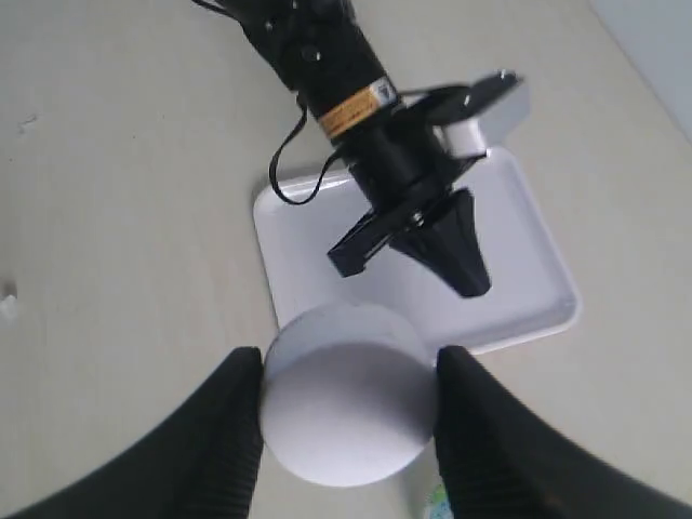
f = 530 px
Operator: What's the spatial distance between the tray at (530,270) and the bottle cap at (346,396) (inches)? Round it.
Robot: 17
Operator: what depth is point (524,32) at
Report lengths in inches. Round it.
Robot: 24
Operator: Is the camera more than 35 inches away from point (32,363)? Reply YES or NO.
Robot: NO.
Operator: In the actual world, point (303,16) is how far from point (140,277) (inches)? Round it.
Robot: 11
Operator: What depth does the camera see the bottle cap at (346,396) at (inches)? Round it.
Robot: 4
Operator: Tell me: point (323,372) or the tray at (530,270), which is nearer the camera?
Robot: point (323,372)
